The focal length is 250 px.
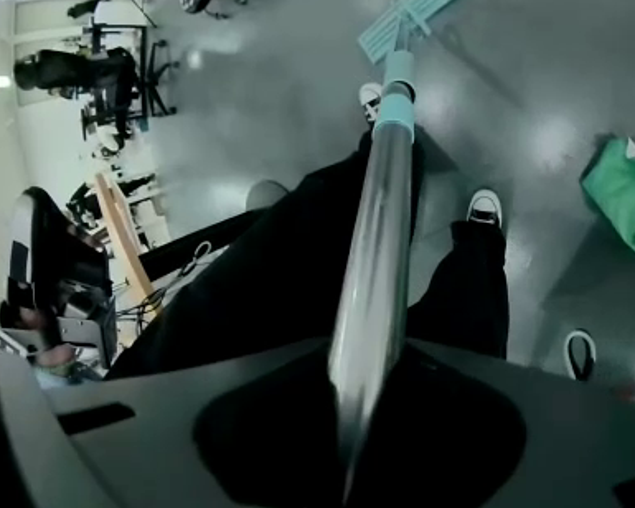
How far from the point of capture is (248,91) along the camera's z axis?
1.087 m

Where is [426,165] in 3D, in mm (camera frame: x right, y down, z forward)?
(340, -276, 699)

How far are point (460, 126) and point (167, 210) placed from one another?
10.614ft

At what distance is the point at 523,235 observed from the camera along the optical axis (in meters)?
0.583

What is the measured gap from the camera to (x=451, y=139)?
0.609 m

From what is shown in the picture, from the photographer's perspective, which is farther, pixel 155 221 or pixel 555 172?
pixel 155 221

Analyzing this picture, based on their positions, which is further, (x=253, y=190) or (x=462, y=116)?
(x=253, y=190)

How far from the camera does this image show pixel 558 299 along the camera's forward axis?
0.578 metres

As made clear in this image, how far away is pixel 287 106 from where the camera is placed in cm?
96.5

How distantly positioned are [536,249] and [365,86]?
75.9cm

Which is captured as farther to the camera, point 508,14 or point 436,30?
point 436,30

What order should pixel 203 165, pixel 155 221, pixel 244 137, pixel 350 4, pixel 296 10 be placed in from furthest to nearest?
pixel 155 221, pixel 203 165, pixel 244 137, pixel 296 10, pixel 350 4

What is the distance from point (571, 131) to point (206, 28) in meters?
1.850

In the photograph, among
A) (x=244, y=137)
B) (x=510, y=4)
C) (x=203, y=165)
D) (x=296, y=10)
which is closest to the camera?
(x=510, y=4)

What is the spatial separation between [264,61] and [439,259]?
1.137m

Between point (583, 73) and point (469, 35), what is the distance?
0.327 metres

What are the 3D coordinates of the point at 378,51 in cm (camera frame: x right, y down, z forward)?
(16.9, -62.9, 60.4)

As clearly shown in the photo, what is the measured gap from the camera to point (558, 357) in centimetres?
64.4

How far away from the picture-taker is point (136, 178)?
3403 mm

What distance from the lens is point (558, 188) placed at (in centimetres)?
46.4

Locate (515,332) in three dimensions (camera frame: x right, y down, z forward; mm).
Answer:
(695, 315, 724)

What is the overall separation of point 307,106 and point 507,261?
93.7cm

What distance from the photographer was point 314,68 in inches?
31.41
